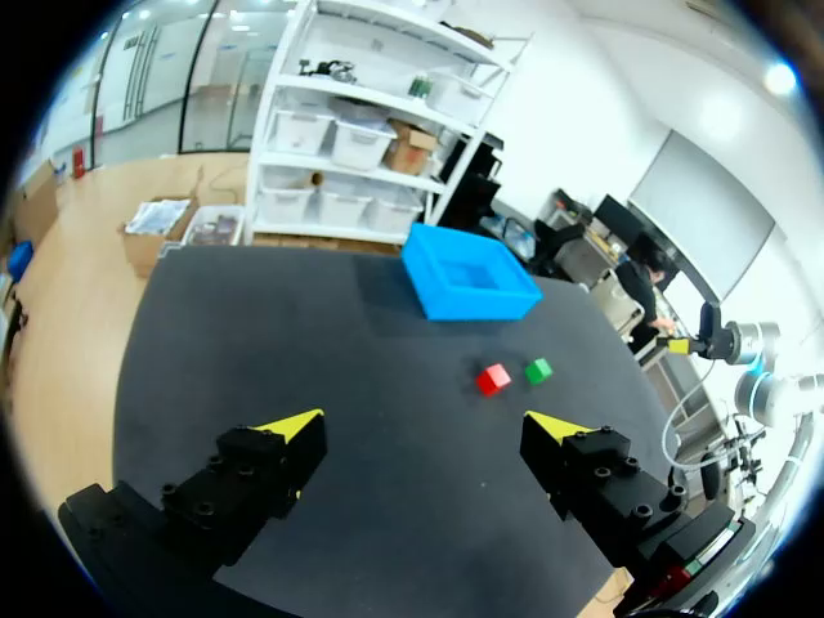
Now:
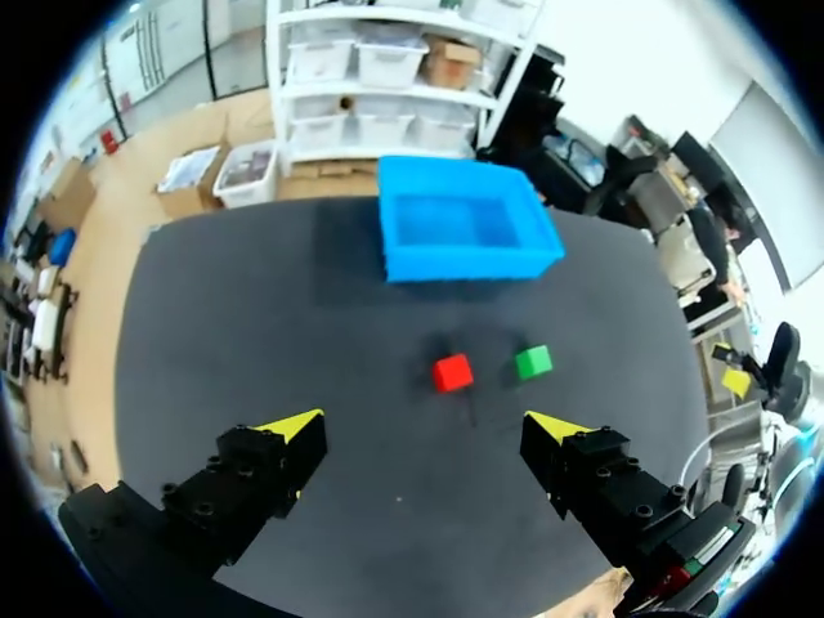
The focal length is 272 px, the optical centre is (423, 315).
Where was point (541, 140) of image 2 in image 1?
[478, 222]
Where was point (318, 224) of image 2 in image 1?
[359, 271]
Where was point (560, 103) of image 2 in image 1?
[497, 185]
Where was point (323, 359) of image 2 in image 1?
[396, 374]
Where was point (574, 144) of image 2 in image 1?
[509, 222]
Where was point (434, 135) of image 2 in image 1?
[388, 218]
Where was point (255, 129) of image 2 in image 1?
[215, 192]
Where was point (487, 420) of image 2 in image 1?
[521, 412]
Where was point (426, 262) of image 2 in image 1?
[461, 299]
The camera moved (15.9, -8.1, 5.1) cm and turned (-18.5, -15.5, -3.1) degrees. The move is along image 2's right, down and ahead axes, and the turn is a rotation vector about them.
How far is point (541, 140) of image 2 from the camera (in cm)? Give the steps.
Same point in image 1: (478, 222)
Lens distortion: too large to triangulate
Estimated depth: about 137.9 cm
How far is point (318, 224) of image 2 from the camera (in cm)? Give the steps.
Same point in image 1: (359, 271)
Lens distortion: too large to triangulate
Estimated depth: about 33.6 cm
